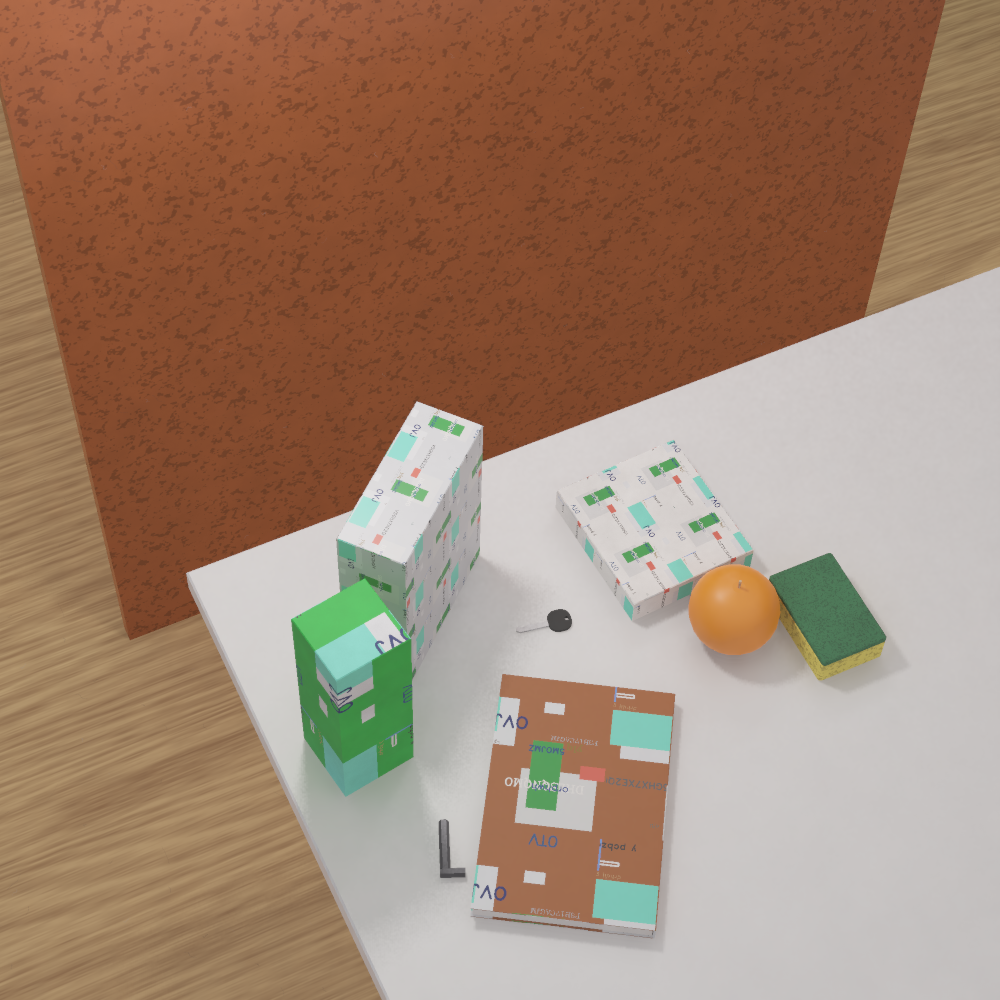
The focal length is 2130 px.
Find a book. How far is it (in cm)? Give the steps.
Location: (575, 807)
Edge pixels: (486, 795), (664, 816)
Span in the image = √((664 - 486)² + (816 - 795)²) = 179 px
Actual span ≈ 15.3 cm
Depth = focal length × actual span / span in the image = 2130 × 15.3 / 179 = 182.1 cm
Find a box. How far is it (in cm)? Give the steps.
Location: (651, 528)
Edge pixels: (596, 566), (710, 490)
Span in the image = √((710 - 596)² + (566 - 490)²) = 137 px
Actual span ≈ 13.3 cm
Depth = focal length × actual span / span in the image = 2130 × 13.3 / 137 = 206.8 cm
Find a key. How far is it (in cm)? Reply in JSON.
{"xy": [552, 622], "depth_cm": 193.9}
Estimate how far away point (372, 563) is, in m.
1.753
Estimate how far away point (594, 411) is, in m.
2.723
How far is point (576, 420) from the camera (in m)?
2.720
